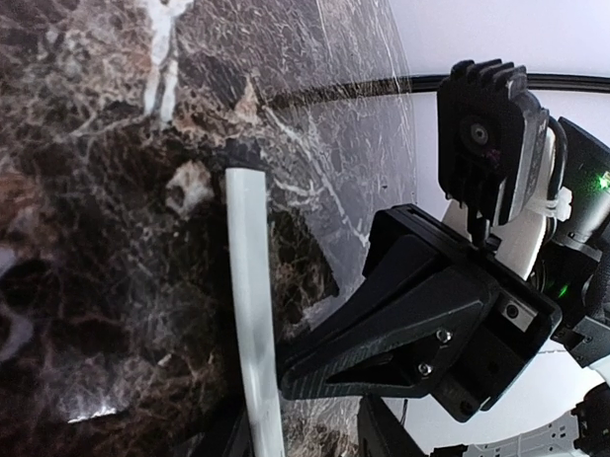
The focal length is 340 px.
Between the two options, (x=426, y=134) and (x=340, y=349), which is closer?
(x=340, y=349)

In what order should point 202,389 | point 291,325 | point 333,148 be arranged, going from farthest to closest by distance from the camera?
1. point 333,148
2. point 291,325
3. point 202,389

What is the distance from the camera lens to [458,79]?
0.093 meters

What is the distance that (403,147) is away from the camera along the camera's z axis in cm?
45.9

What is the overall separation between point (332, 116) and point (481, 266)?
104 millimetres

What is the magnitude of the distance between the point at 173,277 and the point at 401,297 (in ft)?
0.265

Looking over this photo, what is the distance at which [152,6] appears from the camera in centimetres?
6.0

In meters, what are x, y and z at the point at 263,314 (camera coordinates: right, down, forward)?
(-0.012, 0.024, 0.094)

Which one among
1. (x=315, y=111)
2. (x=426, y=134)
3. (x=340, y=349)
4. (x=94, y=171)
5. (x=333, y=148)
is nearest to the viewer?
(x=94, y=171)

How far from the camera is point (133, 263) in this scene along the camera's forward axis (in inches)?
2.43

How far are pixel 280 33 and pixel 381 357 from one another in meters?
0.141

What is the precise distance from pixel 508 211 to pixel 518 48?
684mm

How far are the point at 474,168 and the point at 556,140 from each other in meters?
0.035

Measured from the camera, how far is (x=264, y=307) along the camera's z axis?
0.095m

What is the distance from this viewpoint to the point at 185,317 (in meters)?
0.075

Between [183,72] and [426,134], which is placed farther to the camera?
[426,134]

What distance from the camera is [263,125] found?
108 mm

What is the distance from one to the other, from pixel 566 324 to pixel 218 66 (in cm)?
22.8

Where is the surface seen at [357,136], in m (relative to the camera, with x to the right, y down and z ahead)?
(0.035, -0.061, 0.217)

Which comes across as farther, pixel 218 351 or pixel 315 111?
pixel 315 111

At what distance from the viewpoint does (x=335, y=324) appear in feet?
0.378

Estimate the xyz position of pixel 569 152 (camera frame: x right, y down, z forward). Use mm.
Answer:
(140, -40, 138)

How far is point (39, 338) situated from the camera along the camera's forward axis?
0.135 ft
